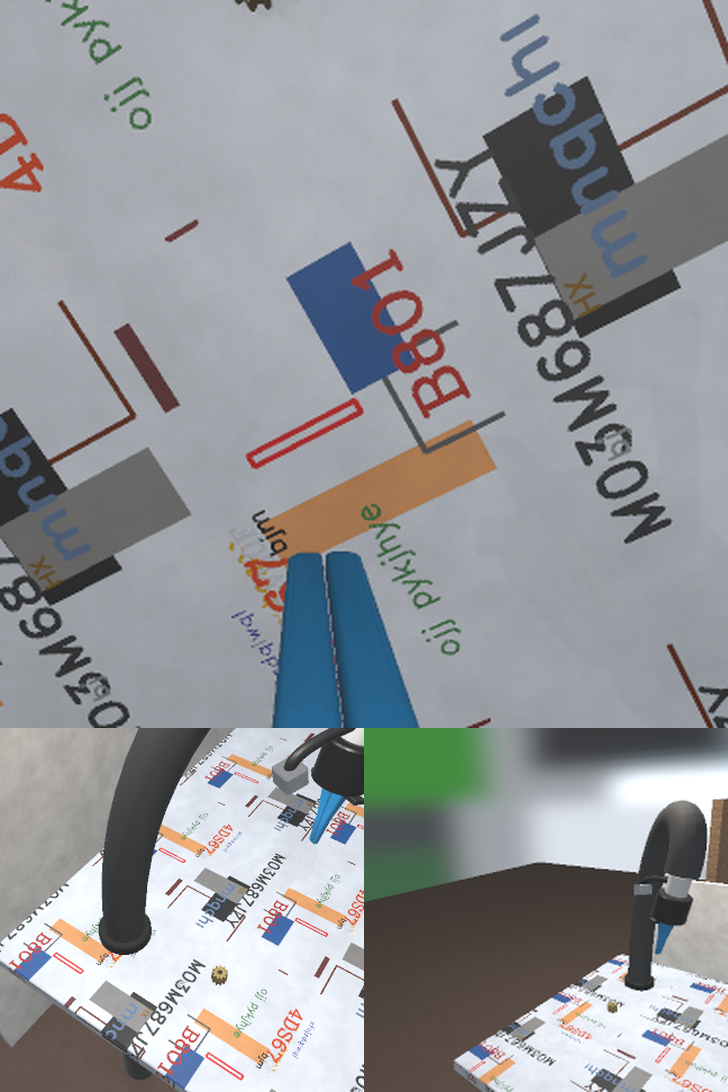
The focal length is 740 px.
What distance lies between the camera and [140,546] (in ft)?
1.207

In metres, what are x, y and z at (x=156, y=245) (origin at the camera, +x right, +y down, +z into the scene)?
(-0.094, -0.054, 0.331)

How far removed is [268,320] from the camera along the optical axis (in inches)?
13.45

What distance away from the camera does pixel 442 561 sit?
37.5 centimetres

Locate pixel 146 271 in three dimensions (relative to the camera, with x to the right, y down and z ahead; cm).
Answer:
(-10.0, -4.2, 33.4)

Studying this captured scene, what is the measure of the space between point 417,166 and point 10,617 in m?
0.309

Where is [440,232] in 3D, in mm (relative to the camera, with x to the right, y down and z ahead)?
(33, -58, 335)

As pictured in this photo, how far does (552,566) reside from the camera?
37.8 cm

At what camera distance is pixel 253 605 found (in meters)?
0.378

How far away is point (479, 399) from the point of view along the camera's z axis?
355 millimetres

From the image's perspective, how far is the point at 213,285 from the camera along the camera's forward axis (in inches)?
13.26

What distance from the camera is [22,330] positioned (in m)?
0.338

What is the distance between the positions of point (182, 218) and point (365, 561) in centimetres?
19.0

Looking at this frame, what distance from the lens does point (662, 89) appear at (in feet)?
1.065
